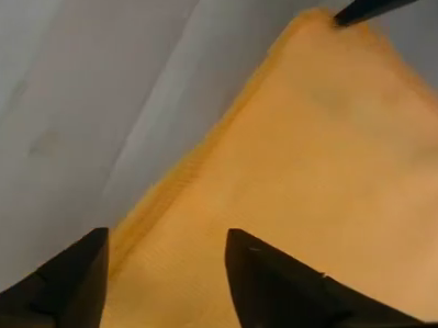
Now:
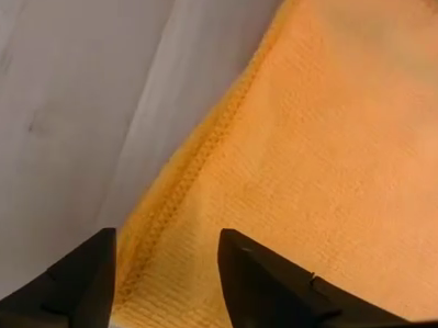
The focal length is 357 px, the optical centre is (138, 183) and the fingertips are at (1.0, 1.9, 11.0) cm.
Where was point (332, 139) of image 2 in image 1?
[300, 183]
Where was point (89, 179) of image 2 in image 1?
[77, 199]
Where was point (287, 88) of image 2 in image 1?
[260, 138]
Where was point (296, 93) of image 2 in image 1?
[269, 144]
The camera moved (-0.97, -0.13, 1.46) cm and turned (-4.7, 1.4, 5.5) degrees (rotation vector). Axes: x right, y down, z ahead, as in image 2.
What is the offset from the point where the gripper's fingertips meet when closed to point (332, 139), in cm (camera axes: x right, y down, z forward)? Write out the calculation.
Same point in image 1: (300, 183)
Lens distortion: small
Corrected for the turn = (300, 183) rotated by (4.7, -1.4, -5.5) degrees = (288, 139)
Shift in x = 288 − 332 = -44 px
Pixels from centre = 288 − 138 = 150 px
Depth = (focal length × move right − pixels from centre × move ahead) ÷ shift = (357 × (-0.97) − 150 × 1.46) ÷ (-44) = (-346.29 − 219) ÷ (-44) = -565.29 ÷ (-44) = 12.8 cm
Right of the camera = (x − centre x) × depth ÷ focal length = (332 − 138) × 12.8 ÷ 357 = 7.0 cm
Down from the camera = (y − centre y) × depth ÷ focal length = (139 − 183) × 12.8 ÷ 357 = -1.6 cm
Offset = (right, down, depth) − fingertips = (7.0, -1.6, 12.8) − (1.0, 1.9, 11.0) = (6.0, -3.5, 1.8) cm
If I closed now, would that point be between the fingertips? no
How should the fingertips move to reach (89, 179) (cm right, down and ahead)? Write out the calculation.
Same point in image 1: (77, 199)
Lens distortion: small
Corrected for the turn = (77, 199) rotated by (4.7, -1.4, -5.5) degrees = (68, 176)
Shift in x = 68 − 89 = -21 px
Pixels from centre = 68 − 138 = -70 px
Depth = (focal length × move right − pixels from centre × move ahead) ÷ shift = (357 × (-0.97) − (-70) × 1.46) ÷ (-21) = (-346.29 − (-102.2)) ÷ (-21) = -244.09 ÷ (-21) = 11.6 cm
Right of the camera = (x − centre x) × depth ÷ focal length = (89 − 138) × 11.6 ÷ 357 = -1.6 cm
Down from the camera = (y − centre y) × depth ÷ focal length = (179 − 183) × 11.6 ÷ 357 = -0.1 cm
Offset = (right, down, depth) − fingertips = (-1.6, -0.1, 11.6) − (1.0, 1.9, 11.0) = (-2.6, -2.0, 0.6) cm
If I closed now, would that point be between the fingertips? maybe
